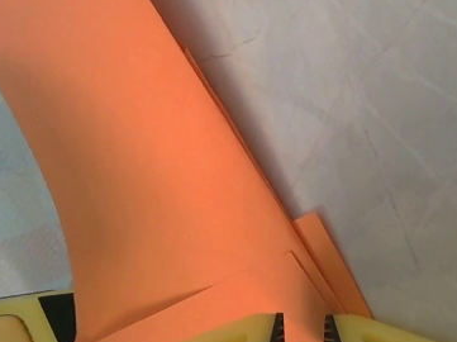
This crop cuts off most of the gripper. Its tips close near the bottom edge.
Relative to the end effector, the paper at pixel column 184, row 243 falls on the left.
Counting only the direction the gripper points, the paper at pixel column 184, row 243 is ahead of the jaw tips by 2.4 centimeters.
